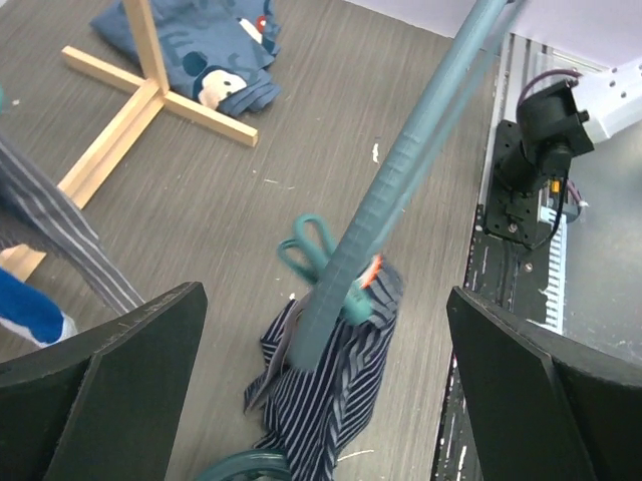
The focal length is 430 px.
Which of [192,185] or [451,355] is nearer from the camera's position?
[451,355]

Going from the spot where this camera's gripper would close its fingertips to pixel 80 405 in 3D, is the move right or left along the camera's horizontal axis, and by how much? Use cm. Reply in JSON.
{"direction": "left", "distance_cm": 4.3}

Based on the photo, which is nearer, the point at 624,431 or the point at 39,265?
the point at 624,431

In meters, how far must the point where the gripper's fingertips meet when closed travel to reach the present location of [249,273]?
0.356

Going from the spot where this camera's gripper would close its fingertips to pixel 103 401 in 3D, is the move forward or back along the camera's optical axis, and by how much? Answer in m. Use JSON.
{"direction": "back", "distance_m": 0.066}

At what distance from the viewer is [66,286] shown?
0.458 meters

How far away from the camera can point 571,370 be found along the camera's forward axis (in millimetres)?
74

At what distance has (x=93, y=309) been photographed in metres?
0.454

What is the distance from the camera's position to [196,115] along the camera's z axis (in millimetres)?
558

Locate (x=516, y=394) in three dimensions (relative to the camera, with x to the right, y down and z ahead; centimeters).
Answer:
(4.3, 3.4, 9.4)

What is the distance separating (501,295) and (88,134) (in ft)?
1.796

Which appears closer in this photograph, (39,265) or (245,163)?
(39,265)

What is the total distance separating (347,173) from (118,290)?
35.2 cm

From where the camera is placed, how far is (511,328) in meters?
0.100

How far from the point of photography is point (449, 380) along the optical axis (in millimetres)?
478

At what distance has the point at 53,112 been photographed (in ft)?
1.792

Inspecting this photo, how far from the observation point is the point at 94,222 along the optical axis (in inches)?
19.44

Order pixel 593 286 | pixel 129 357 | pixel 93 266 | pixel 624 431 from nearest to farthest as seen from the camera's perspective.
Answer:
pixel 624 431
pixel 129 357
pixel 93 266
pixel 593 286

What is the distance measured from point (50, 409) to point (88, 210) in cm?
48.9

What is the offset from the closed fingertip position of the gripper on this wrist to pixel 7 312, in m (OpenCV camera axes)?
(-0.141, 0.013, 0.046)

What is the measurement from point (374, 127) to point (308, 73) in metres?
0.129

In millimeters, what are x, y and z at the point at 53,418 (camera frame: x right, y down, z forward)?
(-42, 28, 68)

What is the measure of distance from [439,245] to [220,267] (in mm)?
271

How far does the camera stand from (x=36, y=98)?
0.551m

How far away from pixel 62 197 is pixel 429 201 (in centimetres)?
44.9

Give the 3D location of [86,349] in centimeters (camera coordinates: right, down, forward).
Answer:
(-4.7, 2.2, 8.7)

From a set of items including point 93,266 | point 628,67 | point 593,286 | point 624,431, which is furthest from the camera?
point 593,286
